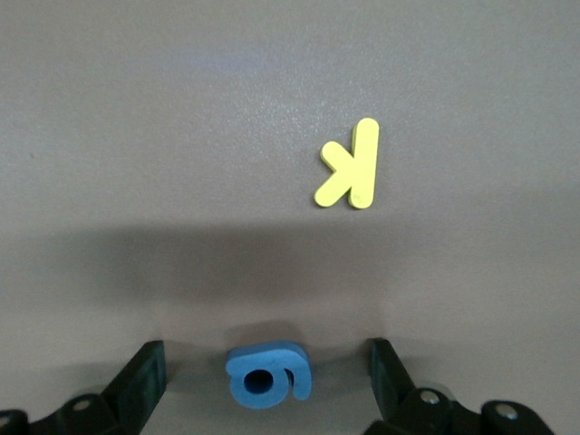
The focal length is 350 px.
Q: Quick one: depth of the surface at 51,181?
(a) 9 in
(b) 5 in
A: (b) 5 in
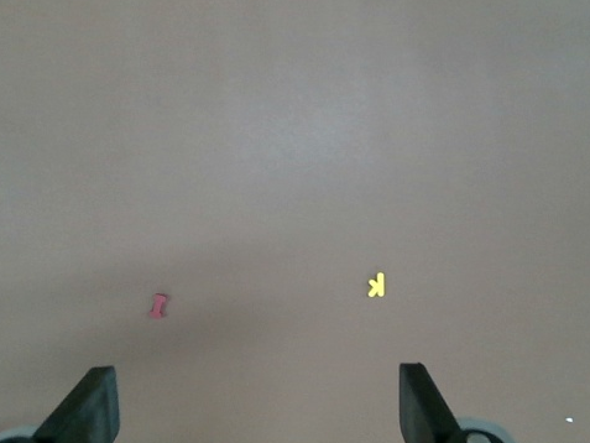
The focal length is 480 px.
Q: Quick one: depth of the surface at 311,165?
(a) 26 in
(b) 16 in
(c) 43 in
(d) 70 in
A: (a) 26 in
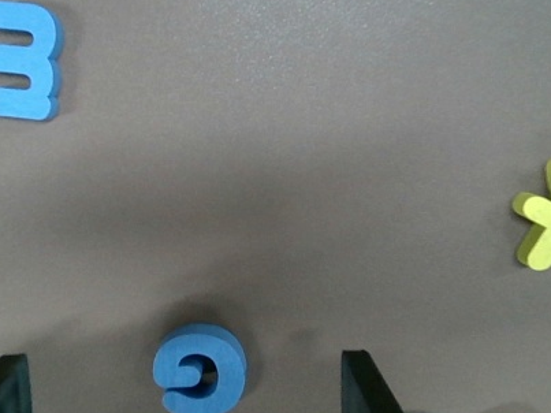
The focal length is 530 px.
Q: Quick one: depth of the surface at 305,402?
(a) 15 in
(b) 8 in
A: (b) 8 in
